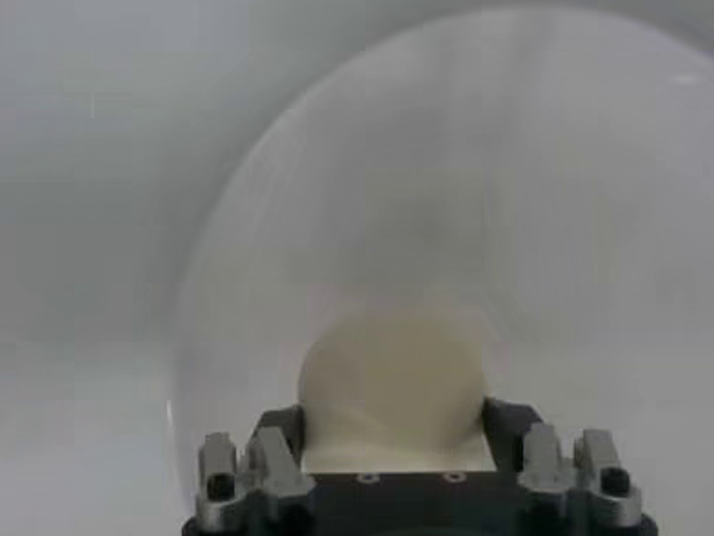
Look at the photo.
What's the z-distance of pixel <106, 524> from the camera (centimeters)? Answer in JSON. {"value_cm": 25.7}
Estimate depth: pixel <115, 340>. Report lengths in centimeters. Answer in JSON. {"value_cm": 25.3}
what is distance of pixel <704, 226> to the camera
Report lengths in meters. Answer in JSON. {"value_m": 0.267}
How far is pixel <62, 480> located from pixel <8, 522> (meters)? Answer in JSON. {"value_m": 0.029}
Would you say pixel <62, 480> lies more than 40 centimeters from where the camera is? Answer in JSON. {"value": false}
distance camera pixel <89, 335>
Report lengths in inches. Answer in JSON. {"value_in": 9.9}
